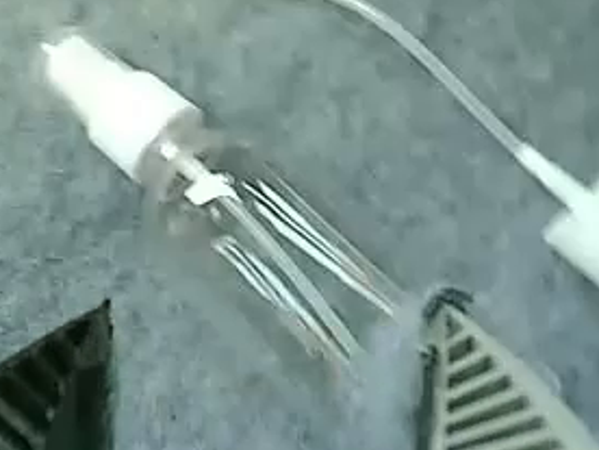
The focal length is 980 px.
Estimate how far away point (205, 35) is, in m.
0.248
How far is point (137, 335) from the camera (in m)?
0.255
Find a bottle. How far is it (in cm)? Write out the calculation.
Position in the image: (304, 285)
Endpoints: (181, 242), (259, 161)
Size in pixels = sqrt((259 - 181)^2 + (242 - 161)^2) = 112 px
True size: about 2.9 cm
Distance from the camera = focal length * true size / size in pixels = 980 * 2.9 / 112 = 25.4 cm
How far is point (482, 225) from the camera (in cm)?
22.3
